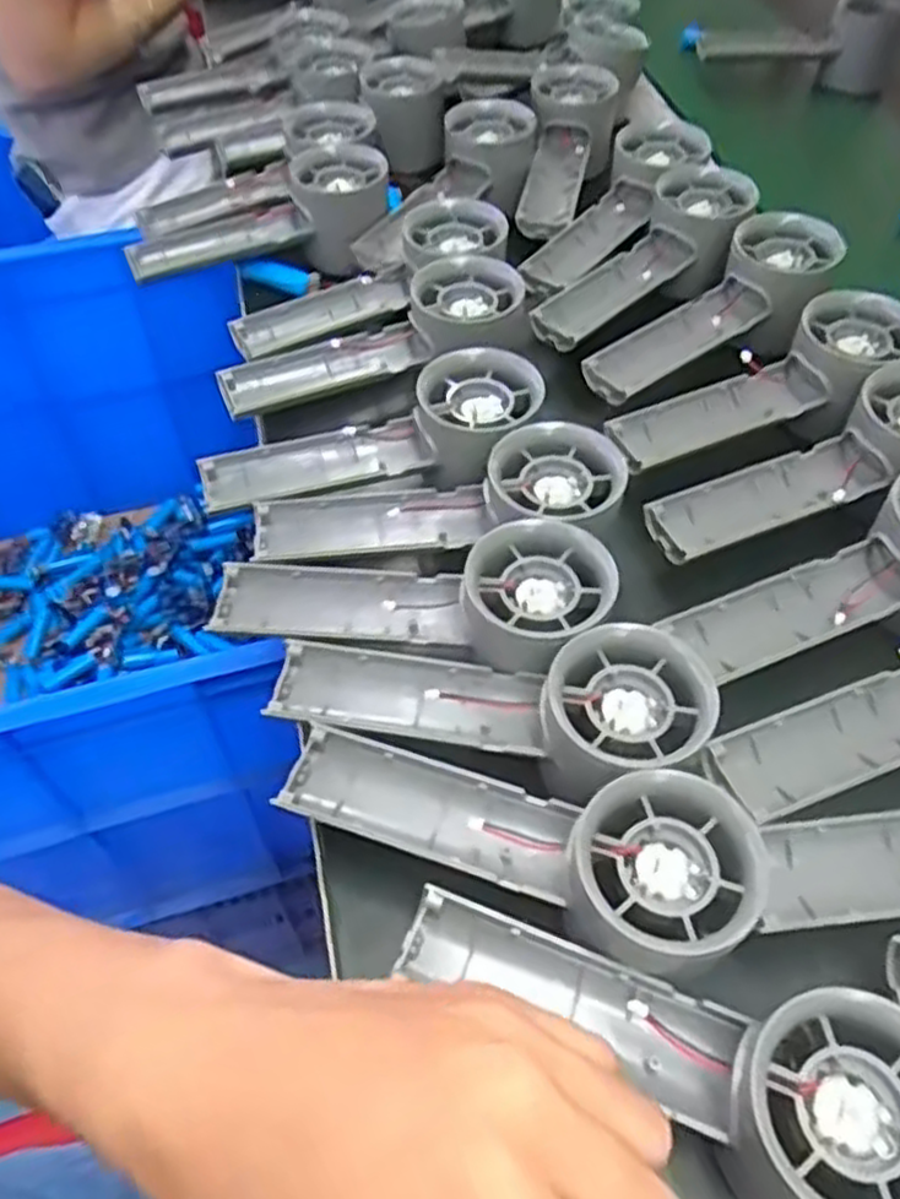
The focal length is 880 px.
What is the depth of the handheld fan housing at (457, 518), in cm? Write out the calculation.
Edges: (254, 513), (628, 473)
True span ≈ 16.1 cm
Apparent span = √((628 - 254)² + (513 - 473)²) = 376 px
Depth = focal length × true span / apparent span = 880 × 16.1 / 376 = 37.7 cm
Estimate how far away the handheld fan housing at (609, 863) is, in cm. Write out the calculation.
Edges: (312, 728), (754, 929)
True span ≈ 16.2 cm
Apparent span = √((754 - 312)² + (929 - 728)²) = 486 px
Depth = focal length × true span / apparent span = 880 × 16.2 / 486 = 29.3 cm
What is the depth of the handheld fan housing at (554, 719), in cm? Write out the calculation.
Edges: (270, 714), (717, 685)
True span ≈ 16.3 cm
Apparent span = √((717 - 270)² + (714 - 685)²) = 448 px
Depth = focal length × true span / apparent span = 880 × 16.3 / 448 = 32.0 cm
